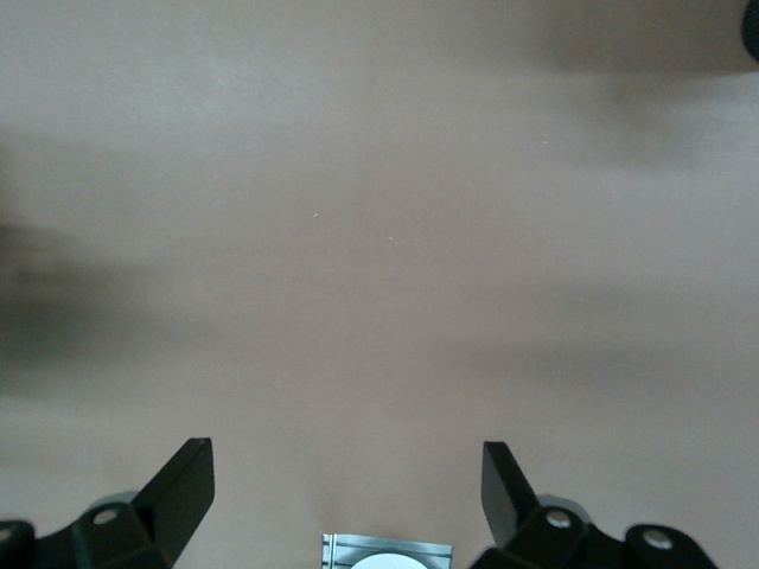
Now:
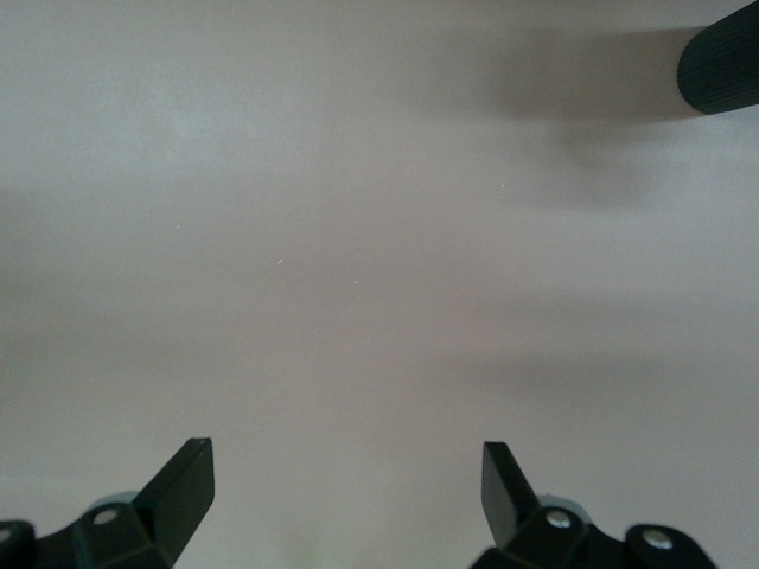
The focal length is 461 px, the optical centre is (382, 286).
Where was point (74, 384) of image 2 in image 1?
[112, 332]
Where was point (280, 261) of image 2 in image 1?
[316, 214]
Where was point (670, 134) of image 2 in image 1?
[729, 90]
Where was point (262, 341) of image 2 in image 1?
[296, 295]
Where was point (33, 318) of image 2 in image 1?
[74, 265]
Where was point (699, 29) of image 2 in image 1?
out of view
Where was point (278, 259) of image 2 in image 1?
[313, 212]
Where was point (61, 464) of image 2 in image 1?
[100, 407]
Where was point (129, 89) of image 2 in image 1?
[168, 34]
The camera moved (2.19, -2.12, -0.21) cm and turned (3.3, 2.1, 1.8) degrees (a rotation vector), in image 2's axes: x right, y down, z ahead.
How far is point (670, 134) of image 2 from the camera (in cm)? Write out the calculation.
Same point in image 1: (729, 90)
Lens distortion: small
Without the rotation = (729, 90) rotated by (-3.3, -2.1, -1.8) degrees = (690, 115)
Parallax in x = 690 - 670 = 20 px
Pixels from centre = 690 - 382 = 308 px
Depth = (focal length * move right - pixels from centre * move ahead) / parallax = (461 * 2.19 - 308 * (-0.21)) / 20 = (1009.59 - (-64.68)) / 20 = 1074.27 / 20 = 53.7 cm
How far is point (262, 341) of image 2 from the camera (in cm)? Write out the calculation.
Same point in image 1: (296, 295)
Lens distortion: small
Without the rotation = (296, 295) rotated by (-3.3, -2.1, -1.8) degrees = (279, 325)
Parallax in x = 279 - 262 = 17 px
Pixels from centre = 279 - 382 = -103 px
Depth = (focal length * move right - pixels from centre * move ahead) / parallax = (461 * 2.19 - (-103) * (-0.21)) / 17 = (1009.59 - 21.63) / 17 = 987.96 / 17 = 58.1 cm
